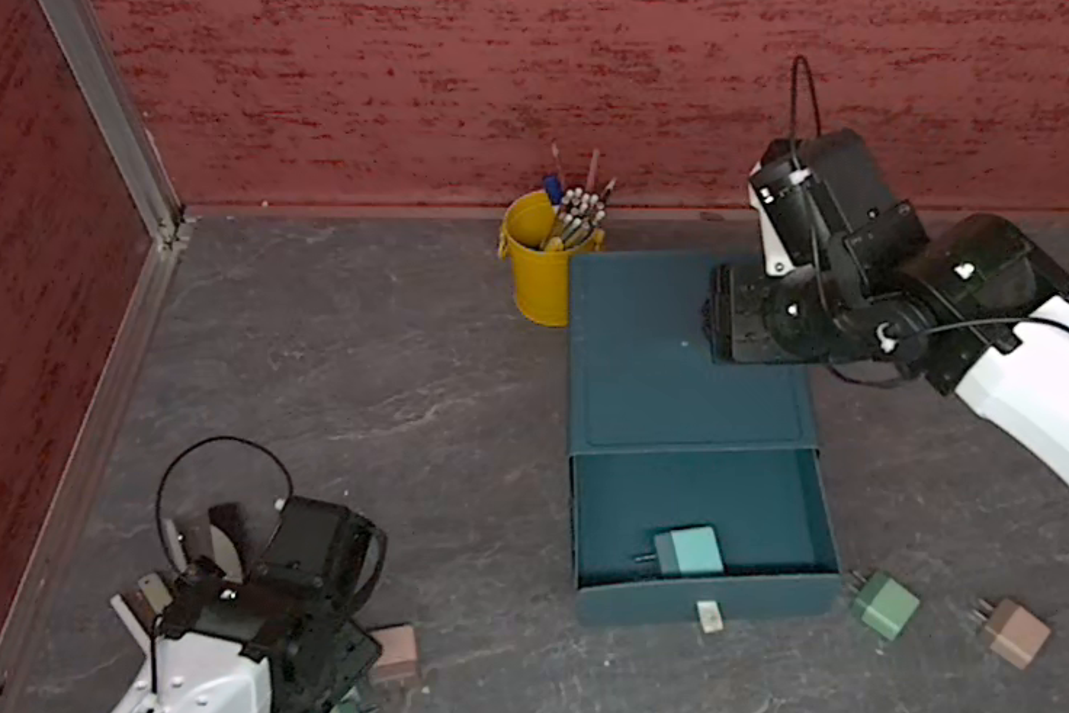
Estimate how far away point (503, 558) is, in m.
0.959
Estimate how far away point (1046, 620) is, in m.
0.901
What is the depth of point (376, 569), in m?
0.740
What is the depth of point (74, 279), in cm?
109.3
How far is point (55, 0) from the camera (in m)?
1.014
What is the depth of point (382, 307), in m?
1.150
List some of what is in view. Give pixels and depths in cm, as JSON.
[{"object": "pens in bucket", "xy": [583, 211], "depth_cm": 100.4}]
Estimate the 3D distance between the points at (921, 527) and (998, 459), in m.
0.111
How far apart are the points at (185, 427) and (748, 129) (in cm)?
67.5
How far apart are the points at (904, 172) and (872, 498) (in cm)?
41.2
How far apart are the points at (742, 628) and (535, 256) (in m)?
0.409
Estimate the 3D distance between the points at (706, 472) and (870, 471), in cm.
26.0
